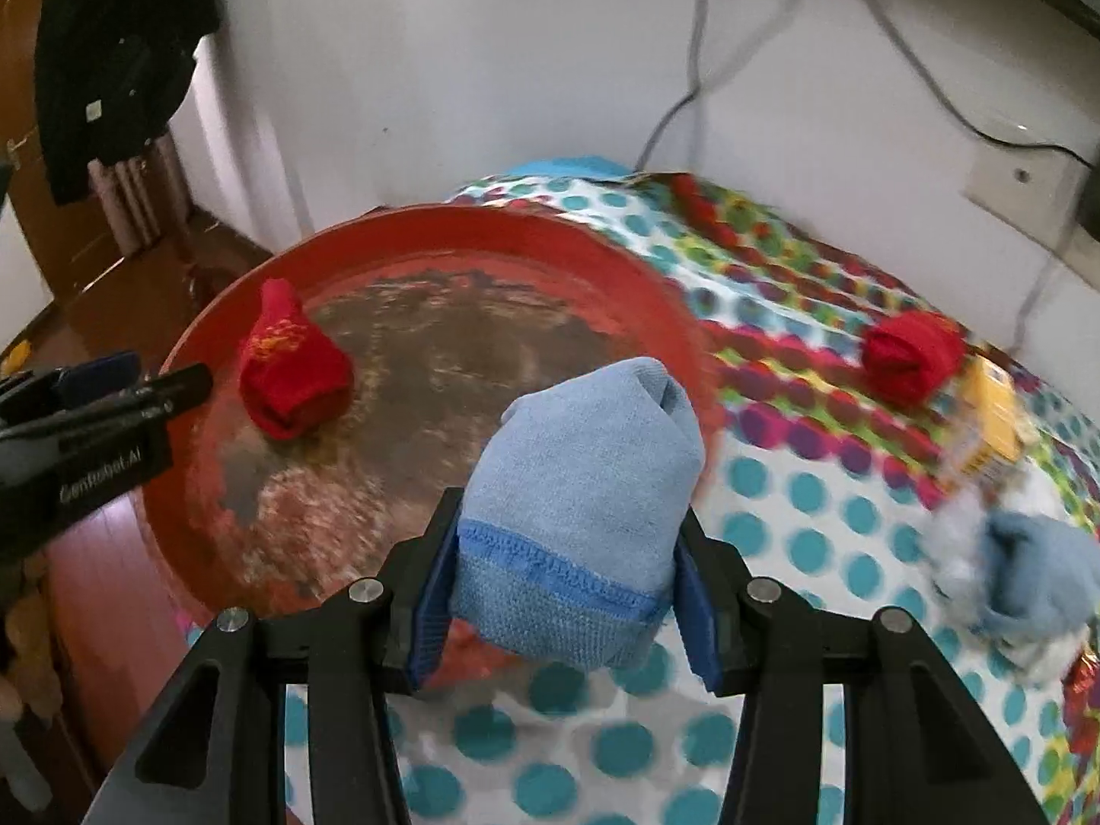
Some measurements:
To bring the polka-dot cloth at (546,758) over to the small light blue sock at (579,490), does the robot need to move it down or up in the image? up
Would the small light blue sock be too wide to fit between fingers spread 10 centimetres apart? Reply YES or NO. NO
